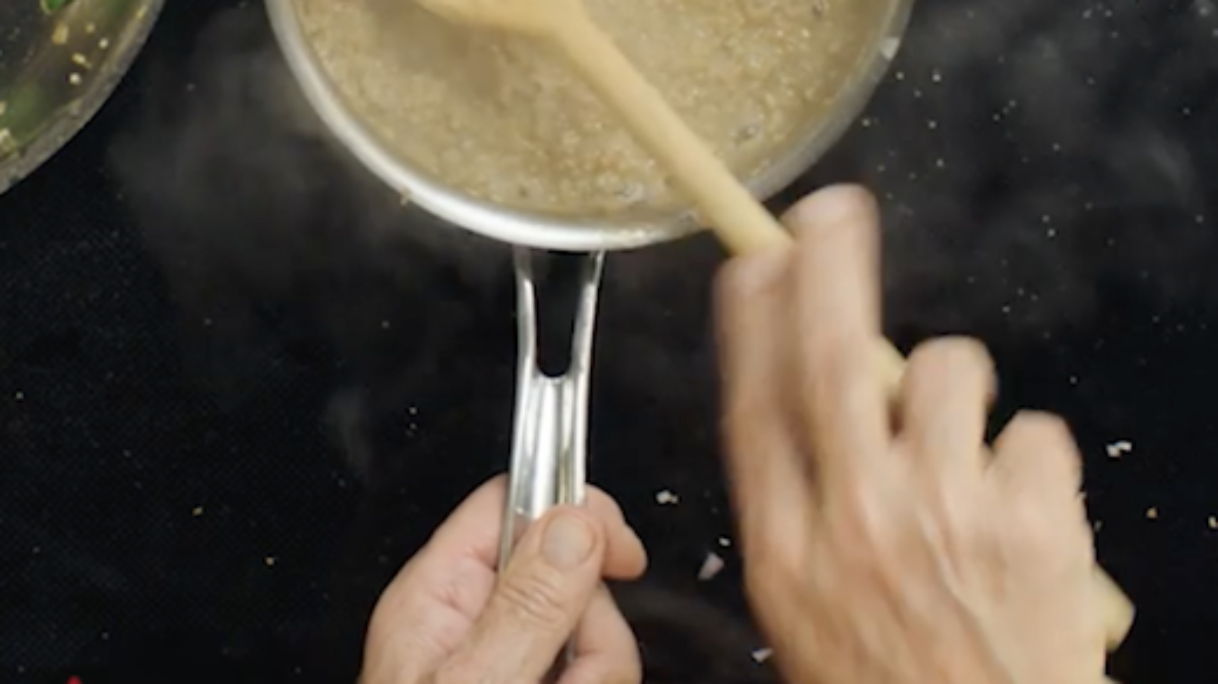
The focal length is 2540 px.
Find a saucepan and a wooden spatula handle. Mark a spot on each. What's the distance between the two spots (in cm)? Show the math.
Saucepan: at (652, 216), depth ≈ 74.0 cm
Wooden spatula handle: at (738, 211), depth ≈ 72.7 cm
Gap across the image ≈ 2.4 cm
Depth gap = 74.0 - 72.7 = 1.3 cm
Distance = sqrt(gap across the image^2 + depth gap^2) = sqrt(2.4^2 + 1.3^2) = 2.7 cm
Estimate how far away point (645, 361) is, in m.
0.778
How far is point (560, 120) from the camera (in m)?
0.751
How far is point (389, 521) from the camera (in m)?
0.778
